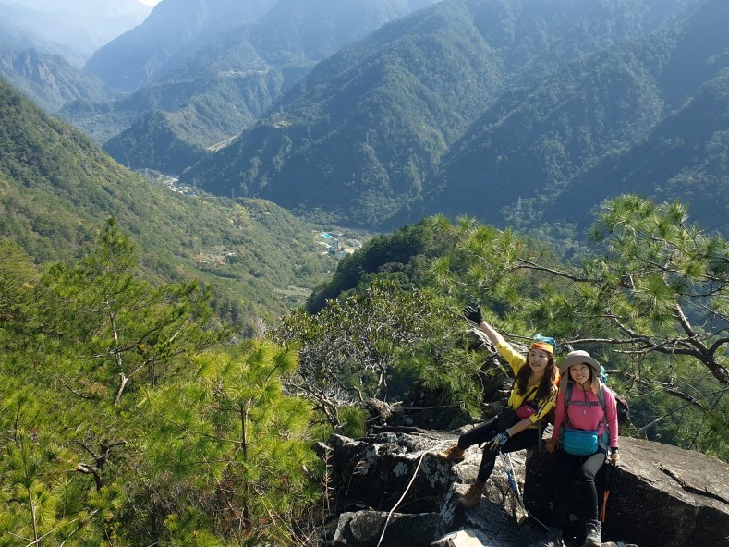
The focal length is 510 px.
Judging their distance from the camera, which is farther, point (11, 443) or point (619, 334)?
point (619, 334)

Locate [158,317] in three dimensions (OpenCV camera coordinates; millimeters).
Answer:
(-3429, 737, 8428)

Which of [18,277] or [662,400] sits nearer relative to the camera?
[662,400]

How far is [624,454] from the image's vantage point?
460cm

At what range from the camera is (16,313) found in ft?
53.0

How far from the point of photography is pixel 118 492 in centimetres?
522

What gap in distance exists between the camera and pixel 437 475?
4.87 m

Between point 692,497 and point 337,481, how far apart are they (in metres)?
3.24

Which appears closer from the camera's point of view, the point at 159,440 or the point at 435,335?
the point at 159,440

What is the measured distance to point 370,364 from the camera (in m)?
9.78

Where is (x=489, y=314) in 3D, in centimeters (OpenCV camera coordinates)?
(172, 58, 717)

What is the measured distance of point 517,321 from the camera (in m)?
6.79

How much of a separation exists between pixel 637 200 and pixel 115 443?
7.24m

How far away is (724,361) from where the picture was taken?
22.4ft

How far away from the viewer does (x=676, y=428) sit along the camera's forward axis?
20.1ft

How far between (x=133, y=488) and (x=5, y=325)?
6.36m

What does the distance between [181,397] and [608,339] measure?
197 inches

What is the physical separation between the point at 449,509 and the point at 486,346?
2.81m

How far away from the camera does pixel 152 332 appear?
26.5 feet

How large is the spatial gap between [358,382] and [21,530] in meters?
6.51

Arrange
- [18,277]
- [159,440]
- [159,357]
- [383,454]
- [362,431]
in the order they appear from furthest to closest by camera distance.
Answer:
[18,277]
[159,357]
[362,431]
[383,454]
[159,440]

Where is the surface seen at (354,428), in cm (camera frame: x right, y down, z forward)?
(-13, 197, 650)

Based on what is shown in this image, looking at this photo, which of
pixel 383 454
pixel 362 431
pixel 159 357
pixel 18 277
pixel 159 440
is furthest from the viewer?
pixel 18 277
